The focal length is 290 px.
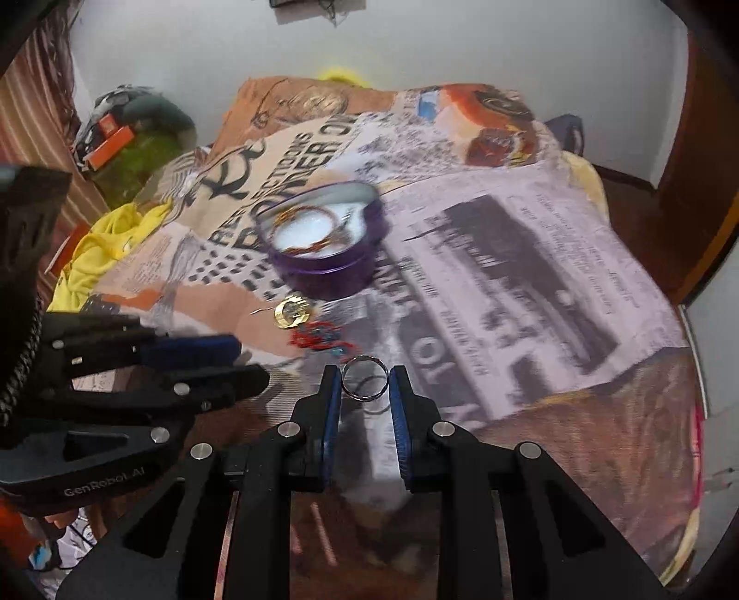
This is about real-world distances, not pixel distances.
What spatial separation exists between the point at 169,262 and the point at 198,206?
97 mm

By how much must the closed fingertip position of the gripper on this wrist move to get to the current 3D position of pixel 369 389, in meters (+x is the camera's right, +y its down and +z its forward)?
(0.003, 0.007, 0.011)

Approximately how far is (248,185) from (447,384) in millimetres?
295

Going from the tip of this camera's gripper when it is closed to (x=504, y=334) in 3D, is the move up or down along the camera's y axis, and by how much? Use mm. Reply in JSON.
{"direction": "up", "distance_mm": 21}

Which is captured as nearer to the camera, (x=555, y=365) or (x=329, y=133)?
(x=555, y=365)

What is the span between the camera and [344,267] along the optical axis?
0.550 feet

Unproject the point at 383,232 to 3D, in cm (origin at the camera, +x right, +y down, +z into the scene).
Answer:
(1.7, -5.6, 21.5)

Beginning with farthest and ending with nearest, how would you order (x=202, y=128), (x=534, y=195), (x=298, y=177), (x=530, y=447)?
(x=202, y=128) → (x=298, y=177) → (x=534, y=195) → (x=530, y=447)

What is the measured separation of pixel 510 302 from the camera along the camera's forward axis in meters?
0.15

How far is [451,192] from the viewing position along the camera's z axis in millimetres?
235

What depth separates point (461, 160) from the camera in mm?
295

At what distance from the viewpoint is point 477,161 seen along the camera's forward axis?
0.967 ft

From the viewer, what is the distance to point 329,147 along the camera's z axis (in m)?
0.31

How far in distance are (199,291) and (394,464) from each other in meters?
0.17

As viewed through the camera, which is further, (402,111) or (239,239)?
(402,111)

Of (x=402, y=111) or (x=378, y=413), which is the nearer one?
(x=378, y=413)

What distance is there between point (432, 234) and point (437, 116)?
0.41 meters

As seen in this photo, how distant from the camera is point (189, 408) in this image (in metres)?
0.09

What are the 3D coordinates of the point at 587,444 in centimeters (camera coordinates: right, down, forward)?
(11.0, 6.7, 9.3)

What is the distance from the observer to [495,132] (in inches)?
15.88

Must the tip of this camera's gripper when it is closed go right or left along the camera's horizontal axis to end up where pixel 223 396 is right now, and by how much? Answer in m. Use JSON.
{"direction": "left", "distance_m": 0.059}

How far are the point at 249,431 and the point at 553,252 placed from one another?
23.1 centimetres

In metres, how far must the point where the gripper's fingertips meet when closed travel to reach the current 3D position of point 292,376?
0.04

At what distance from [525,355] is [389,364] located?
0.07 m

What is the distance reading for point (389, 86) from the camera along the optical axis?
105.7cm

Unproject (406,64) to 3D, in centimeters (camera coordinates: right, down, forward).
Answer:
(21.1, -110.3, 95.0)

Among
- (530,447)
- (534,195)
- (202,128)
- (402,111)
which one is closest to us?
(530,447)
